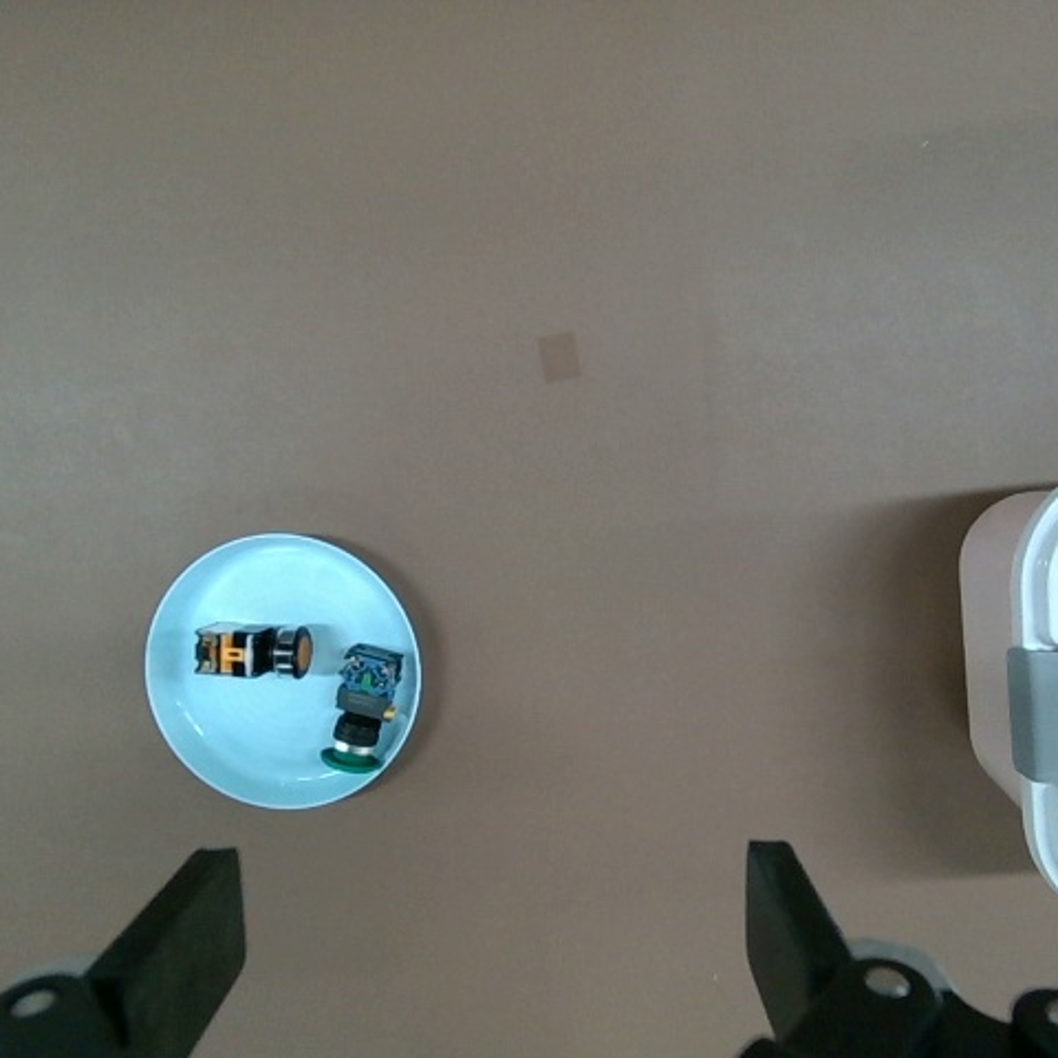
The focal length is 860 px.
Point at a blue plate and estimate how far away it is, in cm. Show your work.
Pixel: (250, 737)
Edge pixels: (283, 534), (283, 807)
Apparent size = 807 − 534 = 273 px
Real size ≈ 18.4 cm
Depth = focal length × real size ÷ apparent size = 860 × 18.4 ÷ 273 = 58.0 cm
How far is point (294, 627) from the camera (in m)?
0.56
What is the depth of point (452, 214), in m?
0.55
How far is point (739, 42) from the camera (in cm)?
53.4
